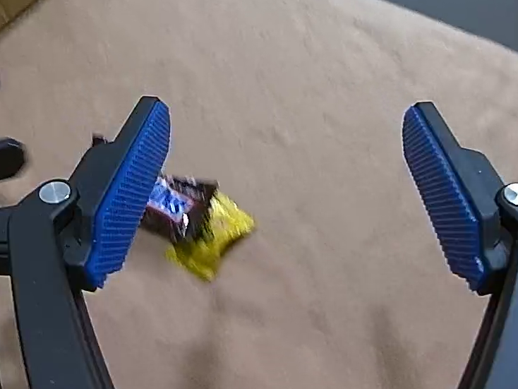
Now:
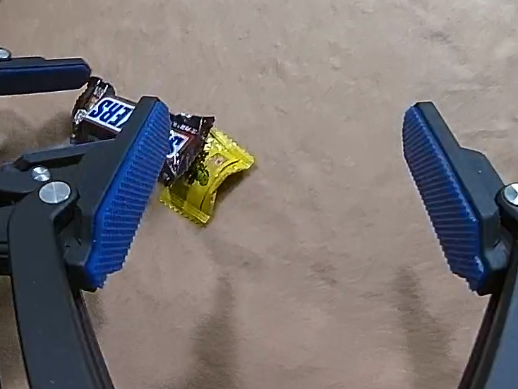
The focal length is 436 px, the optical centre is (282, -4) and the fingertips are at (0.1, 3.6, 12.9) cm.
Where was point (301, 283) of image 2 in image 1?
[297, 330]
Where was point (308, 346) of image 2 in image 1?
[302, 384]
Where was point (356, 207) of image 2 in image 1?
[348, 264]
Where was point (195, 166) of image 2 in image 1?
[200, 226]
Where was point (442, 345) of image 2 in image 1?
[421, 383]
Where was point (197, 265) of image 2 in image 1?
[203, 312]
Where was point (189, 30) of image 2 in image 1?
[190, 92]
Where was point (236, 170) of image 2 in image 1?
[238, 232]
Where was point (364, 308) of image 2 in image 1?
[354, 351]
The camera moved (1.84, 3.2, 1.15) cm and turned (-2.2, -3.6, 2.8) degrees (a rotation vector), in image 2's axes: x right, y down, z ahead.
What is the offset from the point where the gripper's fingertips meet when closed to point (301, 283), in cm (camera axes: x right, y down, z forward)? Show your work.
In image 1: (297, 330)
Lens distortion: too large to triangulate
Estimated depth ≈ 16.4 cm
Right of the camera ≈ 0.9 cm
Down from the camera ≈ 12.8 cm
From the fingertips = (right, down, depth) − fingertips = (0.9, 12.8, 16.4) − (0.1, 3.6, 12.9) = (0.8, 9.2, 3.5) cm
Between the fingers? no
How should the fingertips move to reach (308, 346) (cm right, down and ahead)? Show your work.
In image 1: (302, 384)
Lens distortion: too large to triangulate
Estimated depth ≈ 14.3 cm
Right of the camera ≈ 1.1 cm
Down from the camera ≈ 15.2 cm
From the fingertips = (right, down, depth) − fingertips = (1.1, 15.2, 14.3) − (0.1, 3.6, 12.9) = (1.0, 11.6, 1.4) cm
Between the fingers? no
